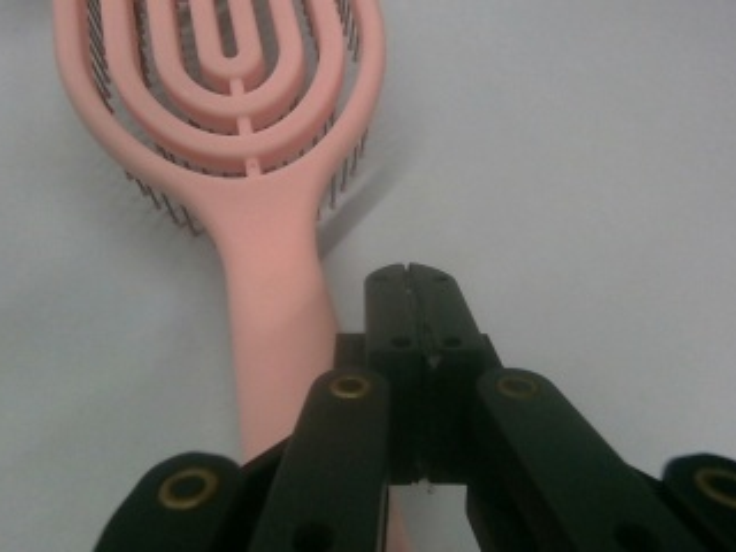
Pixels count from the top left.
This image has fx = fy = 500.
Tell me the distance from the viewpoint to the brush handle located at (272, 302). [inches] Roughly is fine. 4 inches.
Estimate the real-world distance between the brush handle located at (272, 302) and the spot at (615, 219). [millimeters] 122 millimeters.
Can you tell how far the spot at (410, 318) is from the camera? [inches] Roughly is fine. 3 inches.
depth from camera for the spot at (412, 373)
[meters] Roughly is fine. 0.08 meters.
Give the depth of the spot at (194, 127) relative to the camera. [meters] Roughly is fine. 0.11 meters.
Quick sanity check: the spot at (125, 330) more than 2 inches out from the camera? Yep.
